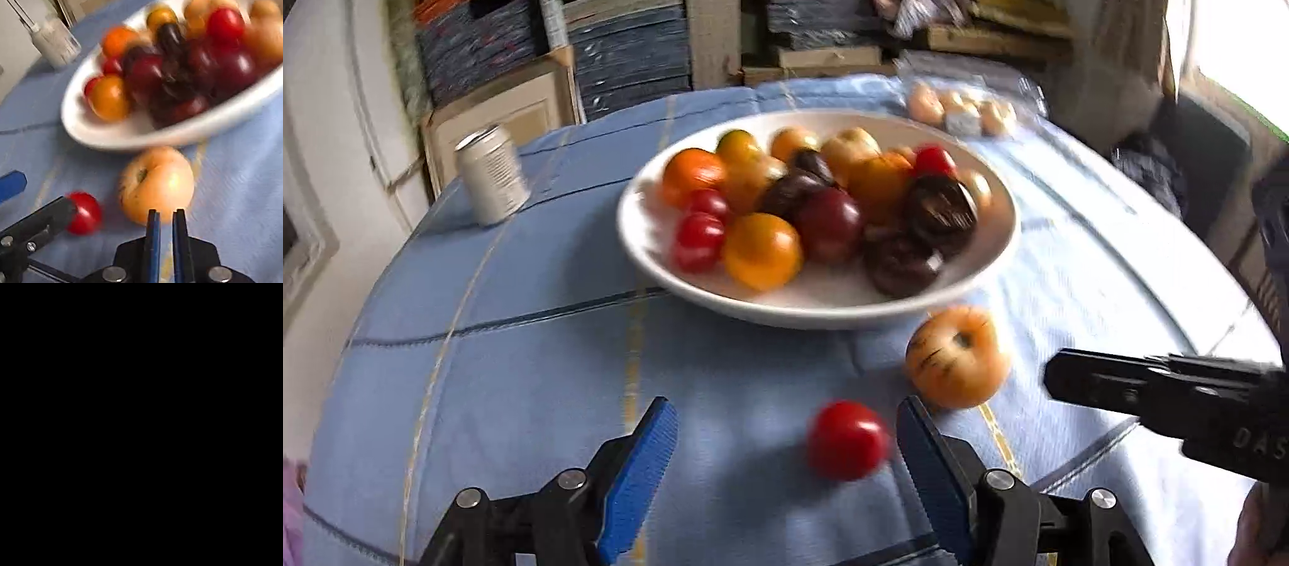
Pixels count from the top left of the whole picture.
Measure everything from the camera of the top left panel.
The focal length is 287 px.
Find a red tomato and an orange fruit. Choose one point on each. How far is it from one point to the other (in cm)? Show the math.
Red tomato: pixel (87, 212), depth: about 18.3 cm
Orange fruit: pixel (157, 189), depth: about 14.9 cm
Gap in the image plane: about 5.2 cm
Depth gap = 18.3 - 14.9 = 3.4 cm
Total distance = sqrt(gap in the image plane^2 + depth gap^2) = sqrt(5.2^2 + 3.4^2) = 6.2 cm
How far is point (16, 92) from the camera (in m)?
0.53
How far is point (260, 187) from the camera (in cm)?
15.3
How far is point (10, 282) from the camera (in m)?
0.10
